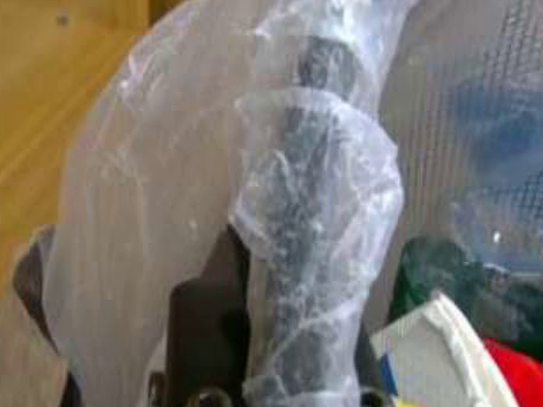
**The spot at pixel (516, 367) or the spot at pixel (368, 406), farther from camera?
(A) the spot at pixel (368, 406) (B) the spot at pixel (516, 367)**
(B) the spot at pixel (516, 367)

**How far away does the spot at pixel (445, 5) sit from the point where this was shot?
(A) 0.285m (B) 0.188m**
(B) 0.188m

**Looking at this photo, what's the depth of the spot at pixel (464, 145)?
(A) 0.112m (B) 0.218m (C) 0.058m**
(B) 0.218m

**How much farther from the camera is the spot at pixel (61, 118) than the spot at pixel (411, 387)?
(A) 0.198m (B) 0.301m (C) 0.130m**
(B) 0.301m

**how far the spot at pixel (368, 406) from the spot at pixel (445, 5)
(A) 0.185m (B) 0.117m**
(B) 0.117m

